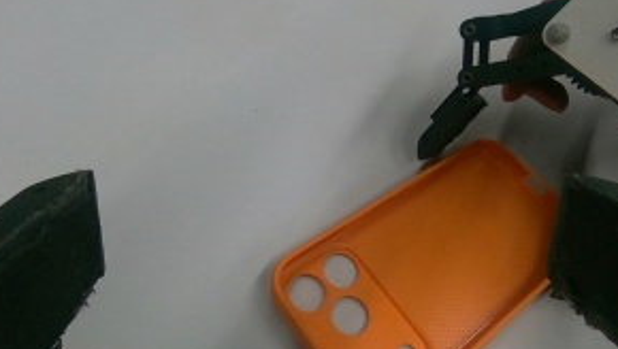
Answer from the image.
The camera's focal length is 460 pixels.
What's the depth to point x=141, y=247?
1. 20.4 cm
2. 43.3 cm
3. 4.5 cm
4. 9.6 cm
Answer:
1
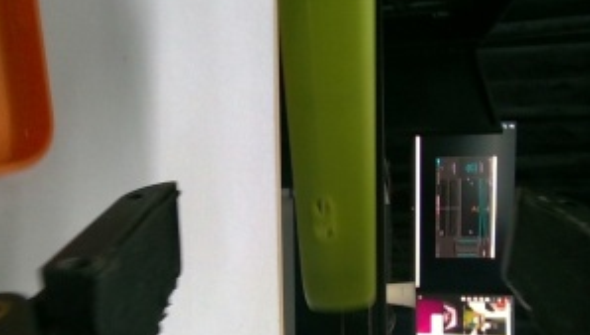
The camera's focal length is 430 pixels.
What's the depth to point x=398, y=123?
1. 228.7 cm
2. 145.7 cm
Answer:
2
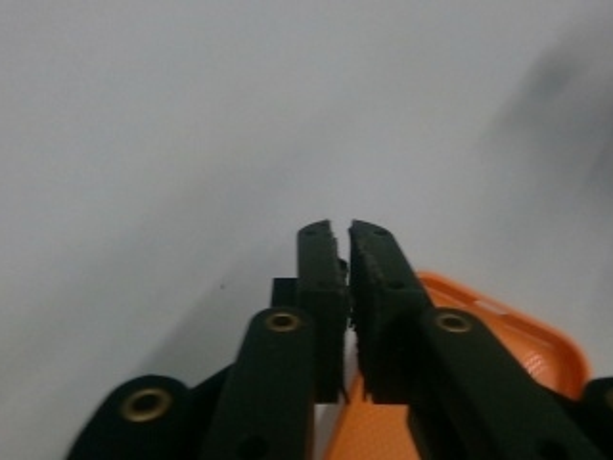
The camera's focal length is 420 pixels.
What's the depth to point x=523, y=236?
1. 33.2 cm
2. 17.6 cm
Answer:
2
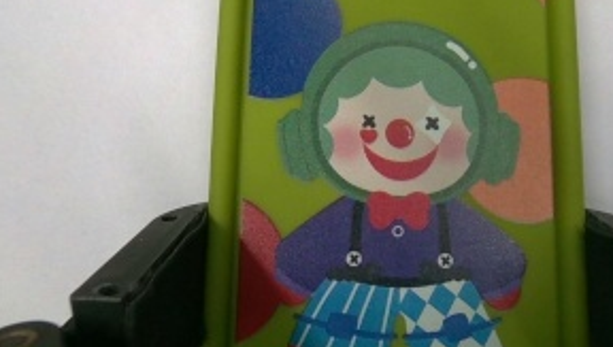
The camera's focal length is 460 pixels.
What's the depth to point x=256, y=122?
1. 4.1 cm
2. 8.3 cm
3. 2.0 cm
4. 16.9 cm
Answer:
2
